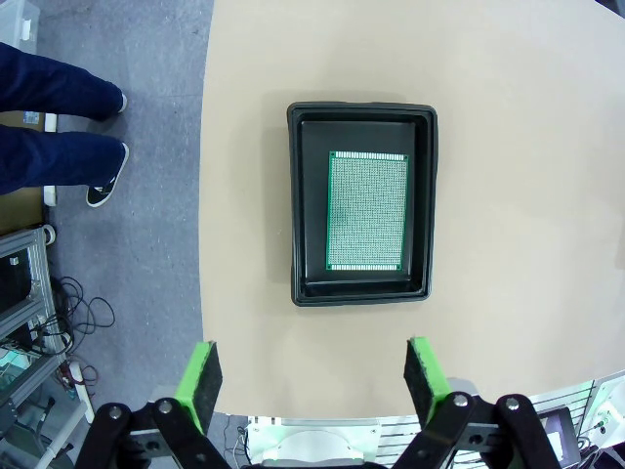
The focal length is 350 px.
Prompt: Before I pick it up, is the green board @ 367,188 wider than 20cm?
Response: no

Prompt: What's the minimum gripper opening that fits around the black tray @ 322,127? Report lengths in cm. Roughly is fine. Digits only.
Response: 13

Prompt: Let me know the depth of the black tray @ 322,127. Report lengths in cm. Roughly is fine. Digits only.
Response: 33

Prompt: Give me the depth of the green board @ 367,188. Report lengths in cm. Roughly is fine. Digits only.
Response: 34

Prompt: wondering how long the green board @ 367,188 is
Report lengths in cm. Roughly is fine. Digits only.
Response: 12

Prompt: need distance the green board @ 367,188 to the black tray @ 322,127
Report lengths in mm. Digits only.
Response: 74

